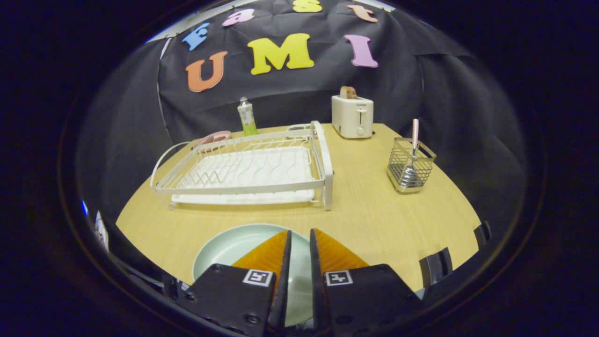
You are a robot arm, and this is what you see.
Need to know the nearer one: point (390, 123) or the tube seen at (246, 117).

the tube seen at (246, 117)

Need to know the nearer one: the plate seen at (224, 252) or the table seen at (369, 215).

the plate

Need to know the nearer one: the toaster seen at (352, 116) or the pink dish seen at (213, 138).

the toaster

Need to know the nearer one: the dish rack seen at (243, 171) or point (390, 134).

the dish rack seen at (243, 171)

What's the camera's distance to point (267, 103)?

29.4 in

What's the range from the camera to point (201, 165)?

17.2 in

